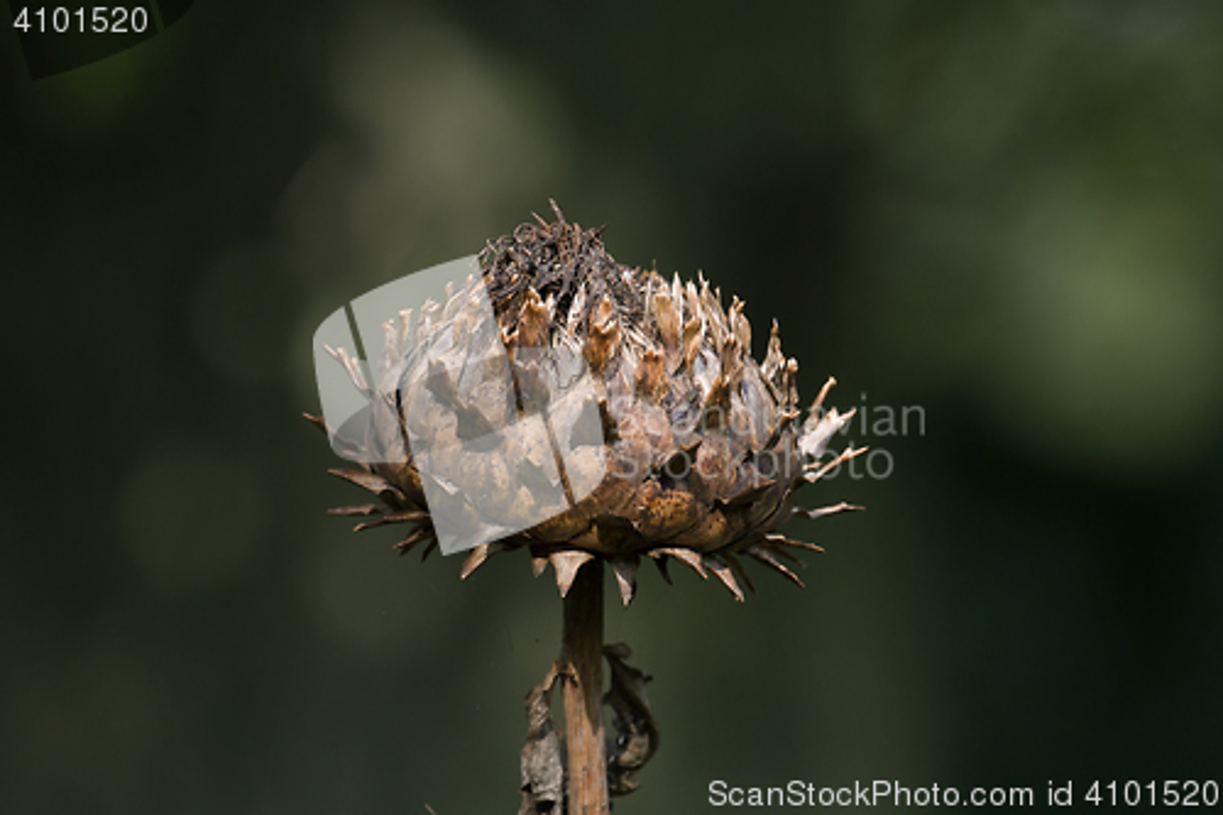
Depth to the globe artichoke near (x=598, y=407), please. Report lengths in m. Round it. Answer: 0.25
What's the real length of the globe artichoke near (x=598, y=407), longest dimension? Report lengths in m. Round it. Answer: 0.09
